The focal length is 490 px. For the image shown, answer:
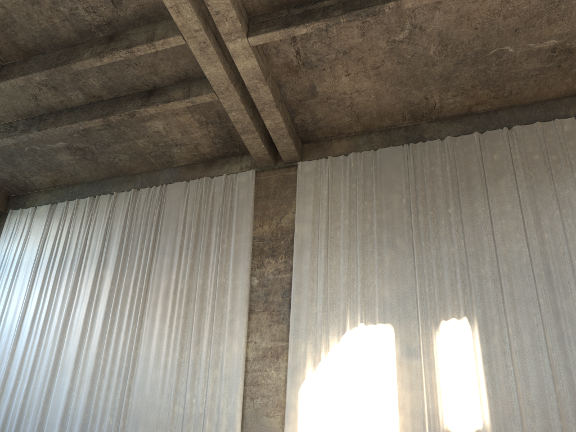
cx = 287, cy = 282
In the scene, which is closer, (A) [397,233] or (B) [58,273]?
(A) [397,233]

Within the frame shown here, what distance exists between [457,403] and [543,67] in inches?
272

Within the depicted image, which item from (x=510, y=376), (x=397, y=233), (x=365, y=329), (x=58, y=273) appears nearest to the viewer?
(x=510, y=376)

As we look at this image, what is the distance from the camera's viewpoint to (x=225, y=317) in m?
10.8

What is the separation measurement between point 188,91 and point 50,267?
5974 mm

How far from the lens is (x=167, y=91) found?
419 inches

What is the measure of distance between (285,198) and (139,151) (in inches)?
164

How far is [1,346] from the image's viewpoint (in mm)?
12305

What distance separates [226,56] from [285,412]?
705 centimetres

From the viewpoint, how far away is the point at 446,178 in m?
10.5

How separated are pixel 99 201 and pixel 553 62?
441 inches

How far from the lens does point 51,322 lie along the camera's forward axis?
39.9 feet

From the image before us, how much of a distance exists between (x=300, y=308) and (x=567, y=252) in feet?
17.0

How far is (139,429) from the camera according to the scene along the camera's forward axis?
10.3 m

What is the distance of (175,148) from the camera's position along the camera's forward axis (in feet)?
41.4

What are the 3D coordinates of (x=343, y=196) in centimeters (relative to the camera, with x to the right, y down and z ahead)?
(125, -193, 1105)

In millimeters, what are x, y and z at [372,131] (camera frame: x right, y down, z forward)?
(2004, -3611, 11781)

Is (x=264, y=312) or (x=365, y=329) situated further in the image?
(x=264, y=312)

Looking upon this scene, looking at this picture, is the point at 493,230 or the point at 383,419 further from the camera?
the point at 493,230

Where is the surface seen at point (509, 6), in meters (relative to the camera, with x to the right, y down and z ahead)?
(3.94, -4.91, 8.77)

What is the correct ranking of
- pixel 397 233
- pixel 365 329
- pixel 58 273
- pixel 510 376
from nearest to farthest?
pixel 510 376, pixel 365 329, pixel 397 233, pixel 58 273

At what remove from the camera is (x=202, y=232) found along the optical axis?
39.1 feet

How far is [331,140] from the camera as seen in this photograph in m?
12.1
